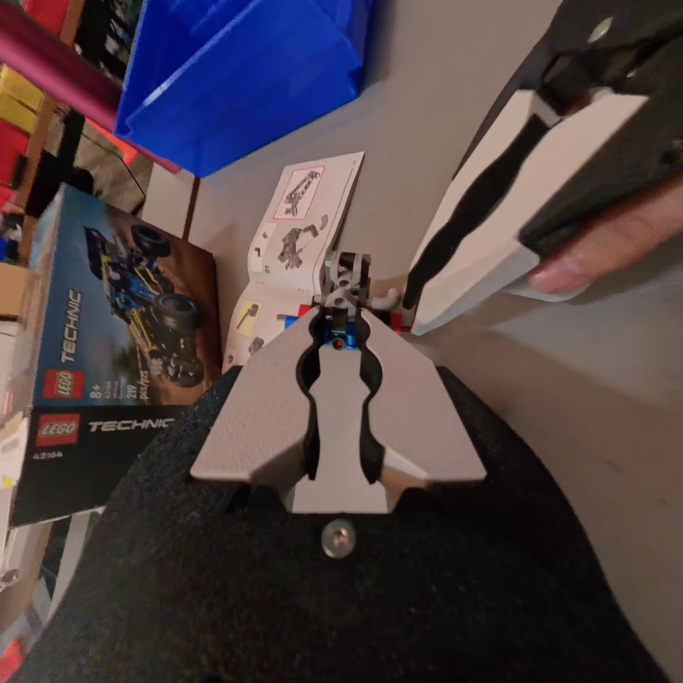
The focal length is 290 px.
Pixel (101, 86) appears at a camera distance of thirty-seven centimetres.
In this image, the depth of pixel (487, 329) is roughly eighteen centimetres.
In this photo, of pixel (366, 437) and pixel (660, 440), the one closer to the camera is pixel (366, 437).
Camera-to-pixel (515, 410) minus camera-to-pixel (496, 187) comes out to four centimetres.
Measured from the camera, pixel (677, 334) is fourteen centimetres away.
